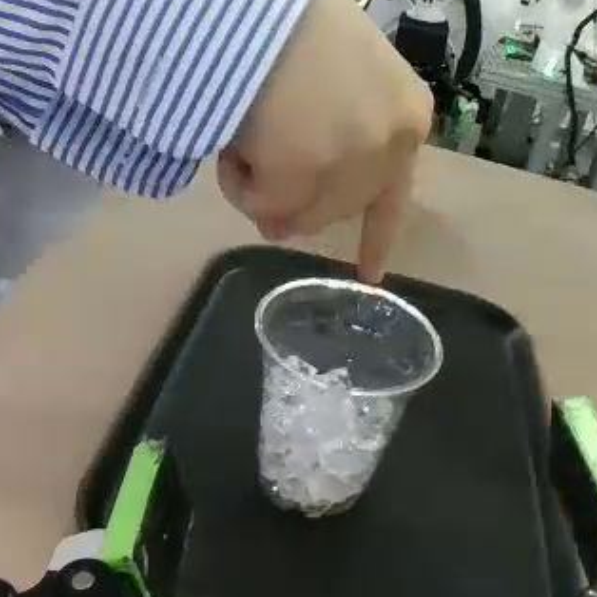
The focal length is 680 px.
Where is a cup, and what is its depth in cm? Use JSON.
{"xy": [339, 402], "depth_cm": 30.8}
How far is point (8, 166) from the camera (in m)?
2.506
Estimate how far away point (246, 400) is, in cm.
43.0
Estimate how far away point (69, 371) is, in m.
0.410
